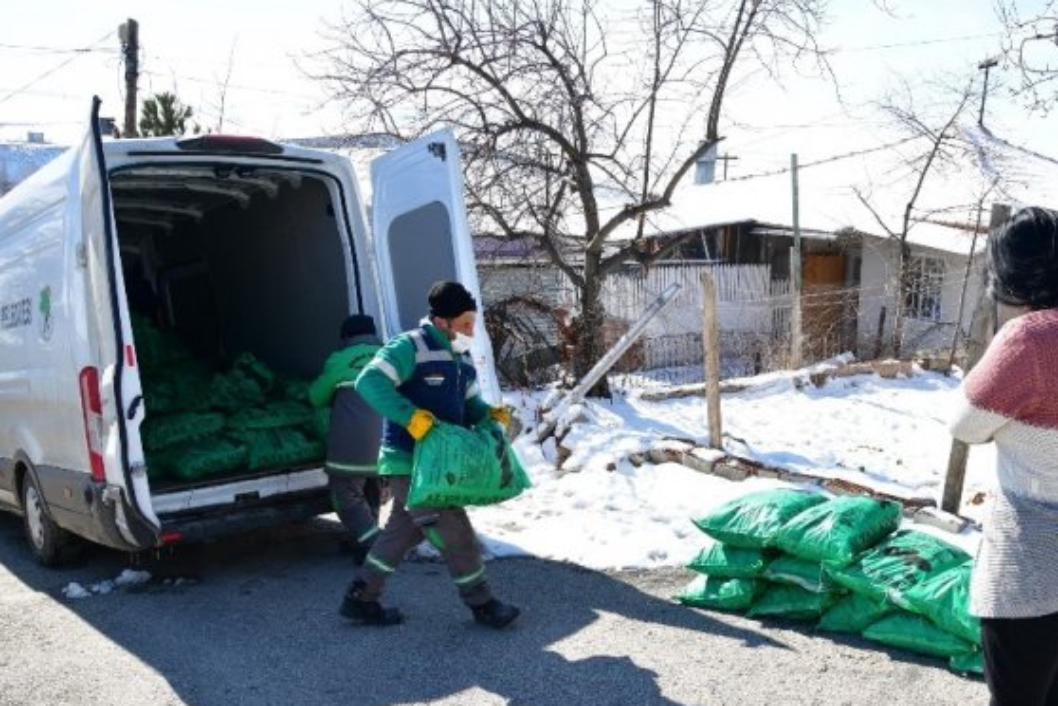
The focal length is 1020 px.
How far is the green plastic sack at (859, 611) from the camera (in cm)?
476.2
